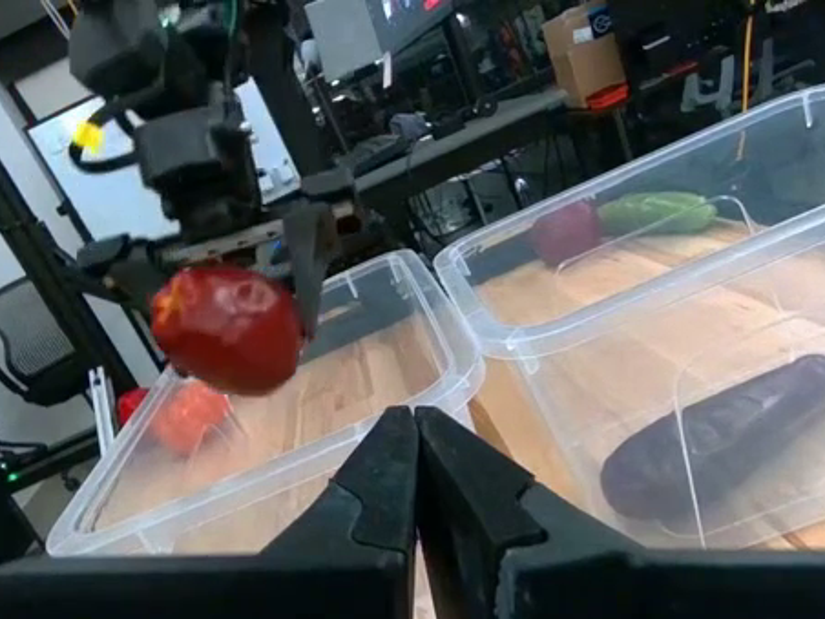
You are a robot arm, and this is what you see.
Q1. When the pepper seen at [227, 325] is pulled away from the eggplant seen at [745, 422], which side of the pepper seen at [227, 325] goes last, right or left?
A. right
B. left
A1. A. right

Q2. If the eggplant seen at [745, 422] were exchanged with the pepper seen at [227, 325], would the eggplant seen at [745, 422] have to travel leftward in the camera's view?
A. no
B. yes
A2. B. yes

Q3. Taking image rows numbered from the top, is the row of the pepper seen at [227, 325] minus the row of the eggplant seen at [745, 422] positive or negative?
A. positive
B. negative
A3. B. negative

